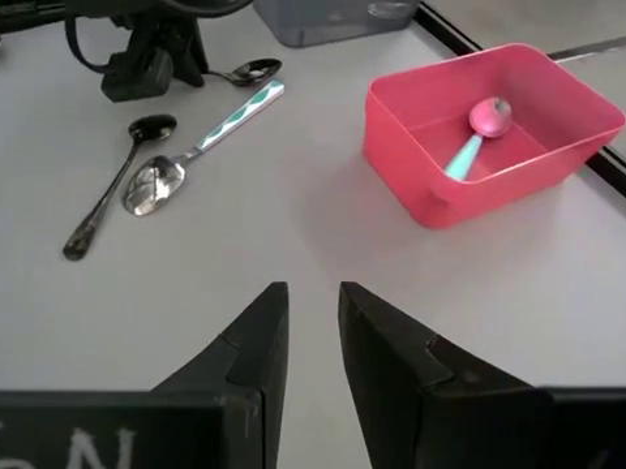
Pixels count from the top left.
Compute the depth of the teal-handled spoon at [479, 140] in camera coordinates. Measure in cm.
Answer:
38.8
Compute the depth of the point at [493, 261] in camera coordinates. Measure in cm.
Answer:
34.5
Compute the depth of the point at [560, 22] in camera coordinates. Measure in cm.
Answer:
236.6
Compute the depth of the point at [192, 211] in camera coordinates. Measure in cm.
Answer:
33.8
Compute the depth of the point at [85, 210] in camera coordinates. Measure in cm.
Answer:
32.7
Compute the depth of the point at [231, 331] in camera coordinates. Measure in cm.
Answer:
7.6
